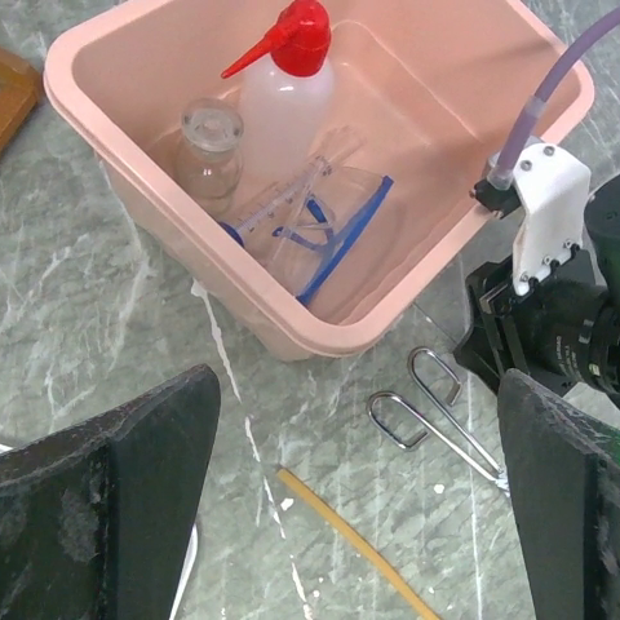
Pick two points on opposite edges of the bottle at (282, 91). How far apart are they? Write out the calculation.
Actual span ≈ 6.4 cm
Edge pixels: (239, 102), (333, 80)
Span in the image = √((333 − 239)² + (102 − 80)²) = 97 px
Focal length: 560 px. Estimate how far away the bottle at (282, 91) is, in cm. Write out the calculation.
Depth = focal length × actual span / span in the image = 560 × 6.4 / 97 = 36.9 cm
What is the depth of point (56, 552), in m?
0.075
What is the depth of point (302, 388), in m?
0.401
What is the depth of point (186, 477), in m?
0.124
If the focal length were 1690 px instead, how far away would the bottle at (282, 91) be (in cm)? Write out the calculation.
Depth = focal length × actual span / span in the image = 1690 × 6.4 / 97 = 111.5 cm
